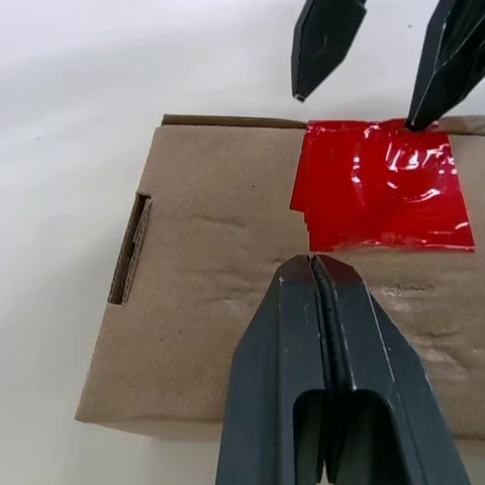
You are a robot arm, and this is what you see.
Relative to the camera, the red tape at pixel (376, 184) sits at a depth of 12.0 centimeters.
The physical width of the red tape at pixel (376, 184) comes out to 5.0 centimeters.
